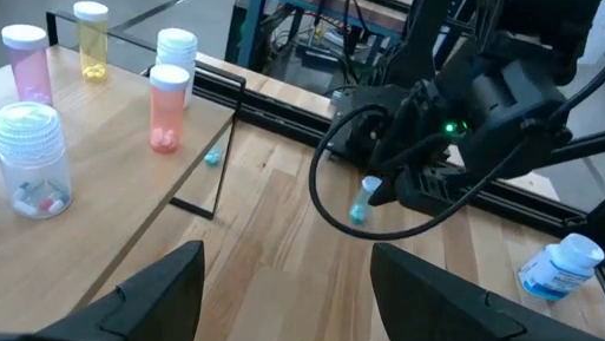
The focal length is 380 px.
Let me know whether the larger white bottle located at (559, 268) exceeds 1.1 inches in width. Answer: yes
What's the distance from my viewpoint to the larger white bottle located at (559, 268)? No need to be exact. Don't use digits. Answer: eighteen inches
